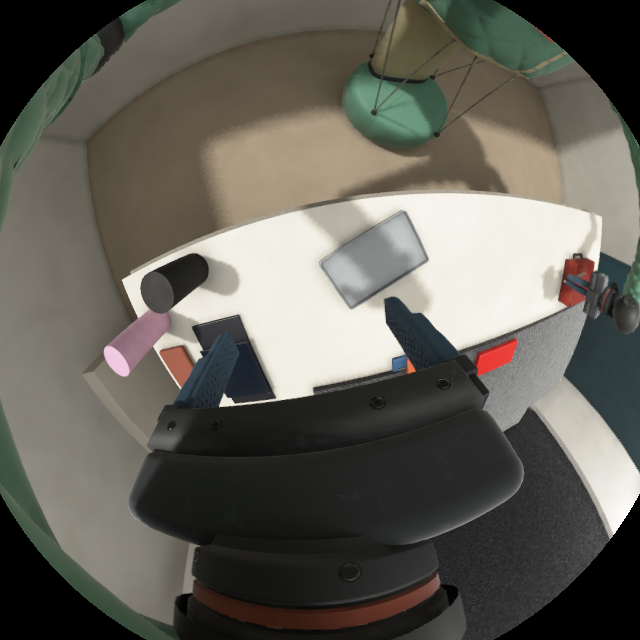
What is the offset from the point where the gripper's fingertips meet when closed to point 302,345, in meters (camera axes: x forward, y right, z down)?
(0.340, -0.030, 0.052)

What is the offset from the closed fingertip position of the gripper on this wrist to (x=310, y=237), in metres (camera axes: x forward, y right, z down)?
(0.234, -0.009, -0.158)

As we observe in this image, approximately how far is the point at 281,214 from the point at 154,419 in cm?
114.5

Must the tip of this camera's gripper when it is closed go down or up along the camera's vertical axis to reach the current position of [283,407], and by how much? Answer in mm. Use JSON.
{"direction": "down", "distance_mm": 21}

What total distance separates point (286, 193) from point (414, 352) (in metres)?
1.10

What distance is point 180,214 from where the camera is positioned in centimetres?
94.9

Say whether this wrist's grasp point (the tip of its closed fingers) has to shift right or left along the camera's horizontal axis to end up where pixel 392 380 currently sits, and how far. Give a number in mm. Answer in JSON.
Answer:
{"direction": "right", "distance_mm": 31}

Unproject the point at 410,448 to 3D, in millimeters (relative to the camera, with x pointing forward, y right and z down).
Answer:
(41, 21, 29)

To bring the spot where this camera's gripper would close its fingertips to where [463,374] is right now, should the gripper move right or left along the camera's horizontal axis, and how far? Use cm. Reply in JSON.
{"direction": "right", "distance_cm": 5.3}

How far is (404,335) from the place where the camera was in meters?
0.12

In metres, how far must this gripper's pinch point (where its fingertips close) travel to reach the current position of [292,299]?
0.30

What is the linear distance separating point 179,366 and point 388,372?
54.5 centimetres

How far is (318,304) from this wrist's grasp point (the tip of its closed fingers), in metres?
0.30

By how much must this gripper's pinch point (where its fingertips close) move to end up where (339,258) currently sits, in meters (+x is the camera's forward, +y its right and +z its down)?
(0.252, 0.046, -0.122)

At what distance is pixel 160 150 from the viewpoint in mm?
744

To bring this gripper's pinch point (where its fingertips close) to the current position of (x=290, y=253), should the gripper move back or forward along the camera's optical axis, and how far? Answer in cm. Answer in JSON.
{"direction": "forward", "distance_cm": 24.5}

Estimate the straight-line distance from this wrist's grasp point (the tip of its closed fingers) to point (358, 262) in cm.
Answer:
29.5

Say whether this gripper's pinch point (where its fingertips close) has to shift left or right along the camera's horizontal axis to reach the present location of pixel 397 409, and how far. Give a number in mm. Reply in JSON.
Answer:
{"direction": "right", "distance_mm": 30}

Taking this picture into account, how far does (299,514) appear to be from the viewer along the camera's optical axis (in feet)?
0.11

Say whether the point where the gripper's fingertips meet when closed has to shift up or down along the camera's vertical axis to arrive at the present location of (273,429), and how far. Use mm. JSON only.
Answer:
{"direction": "down", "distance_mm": 25}
